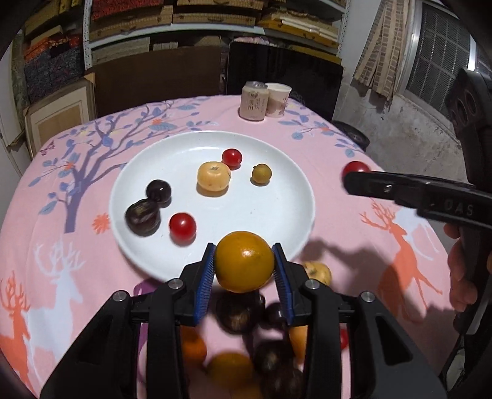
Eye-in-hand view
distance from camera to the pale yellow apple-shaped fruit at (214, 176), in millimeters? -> around 229 millimeters
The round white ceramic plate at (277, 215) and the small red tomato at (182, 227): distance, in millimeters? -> around 119 millimeters
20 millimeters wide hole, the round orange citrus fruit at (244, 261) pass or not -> no
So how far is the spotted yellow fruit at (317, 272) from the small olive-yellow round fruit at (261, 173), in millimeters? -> around 149 millimeters
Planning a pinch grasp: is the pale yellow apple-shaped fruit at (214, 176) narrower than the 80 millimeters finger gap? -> yes
